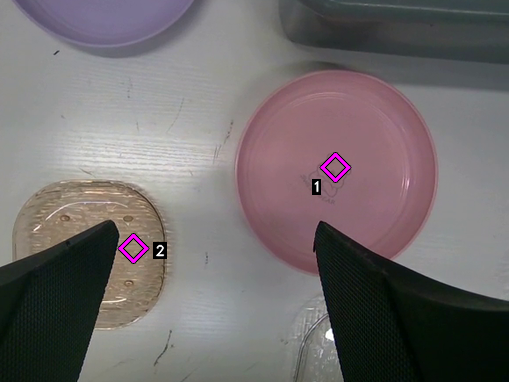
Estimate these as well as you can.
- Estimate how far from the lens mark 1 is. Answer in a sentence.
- Mark 1 has a depth from the camera of 0.350 m.
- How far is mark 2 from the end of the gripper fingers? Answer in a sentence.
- Distance from the claw tips to mark 2 is estimated at 0.215 m.
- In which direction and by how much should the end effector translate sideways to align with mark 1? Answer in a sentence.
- The left/right displacement of mark 1 relative to the tool tip is 0.114 m right.
